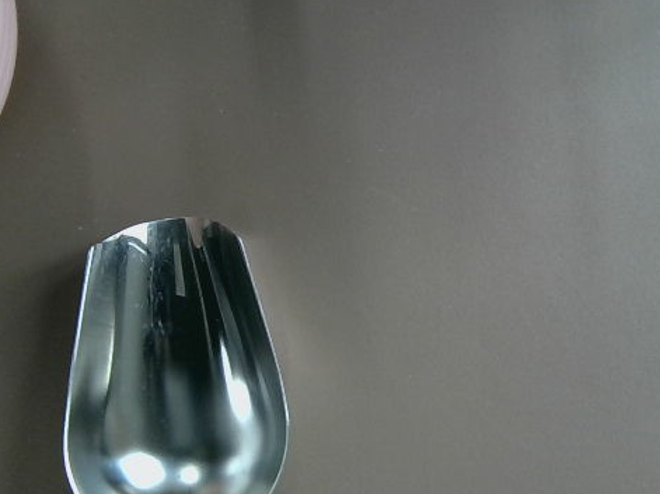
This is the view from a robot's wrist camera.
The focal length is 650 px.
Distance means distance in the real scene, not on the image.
Prompt: What is the direct line distance between the spot at pixel <338, 220> and the spot at pixel <107, 466>?
Response: roughly 156 mm

Prompt: What is the direct line distance between the spot at pixel <541, 370> and the spot at pixel <656, 214>?
Response: roughly 98 mm

Prompt: What is the direct line distance between the spot at pixel <564, 104> and the spot at pixel <627, 52>?
Response: roughly 41 mm

Prompt: What is the distance between the camera and the spot at pixel <107, 466>?
Response: roughly 293 mm

Prompt: depth of the spot at pixel <290, 377>
Response: roughly 325 mm

Prompt: Less than 500 mm between the lens and the spot at pixel <564, 104>?
Response: yes

Prompt: the depth at the spot at pixel <541, 370>?
Response: roughly 322 mm

